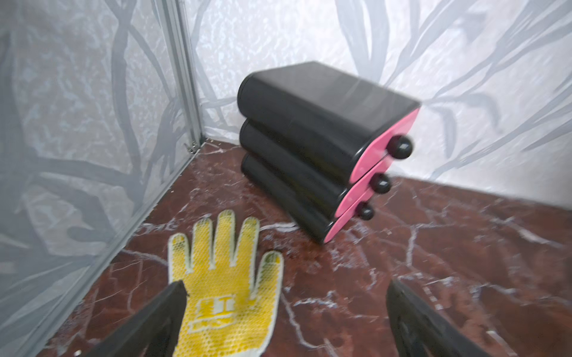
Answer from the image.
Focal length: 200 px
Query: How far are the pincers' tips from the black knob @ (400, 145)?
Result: 21.9 centimetres away.
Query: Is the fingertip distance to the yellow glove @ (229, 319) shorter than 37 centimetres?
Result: yes
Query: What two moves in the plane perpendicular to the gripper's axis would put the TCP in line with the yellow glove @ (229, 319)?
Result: It's 6.2 centimetres left and 14.8 centimetres down.
